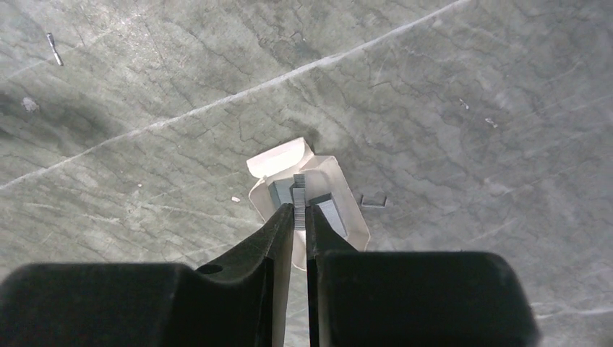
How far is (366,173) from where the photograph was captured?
0.512ft

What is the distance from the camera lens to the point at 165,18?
0.12 m

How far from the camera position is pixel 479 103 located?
0.455 ft

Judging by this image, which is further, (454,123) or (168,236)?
(168,236)

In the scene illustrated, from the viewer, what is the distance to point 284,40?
125 mm

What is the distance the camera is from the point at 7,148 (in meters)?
0.15

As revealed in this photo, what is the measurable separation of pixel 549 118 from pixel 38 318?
0.591 ft

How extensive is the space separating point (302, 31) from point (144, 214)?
0.12m

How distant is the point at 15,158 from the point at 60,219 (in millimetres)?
37

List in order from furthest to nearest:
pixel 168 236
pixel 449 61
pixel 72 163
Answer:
1. pixel 168 236
2. pixel 72 163
3. pixel 449 61

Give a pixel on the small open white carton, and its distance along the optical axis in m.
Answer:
[339, 202], 0.161 m

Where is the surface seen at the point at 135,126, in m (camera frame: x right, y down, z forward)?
(-0.080, -0.021, 0.142)

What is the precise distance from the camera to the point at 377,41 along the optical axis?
12.5cm

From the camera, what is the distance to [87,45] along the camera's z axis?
0.408 feet

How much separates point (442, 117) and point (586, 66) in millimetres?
61

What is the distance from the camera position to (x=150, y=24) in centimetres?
12.1

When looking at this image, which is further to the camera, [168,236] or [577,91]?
[168,236]

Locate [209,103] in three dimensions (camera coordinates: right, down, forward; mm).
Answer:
(-45, -30, 137)
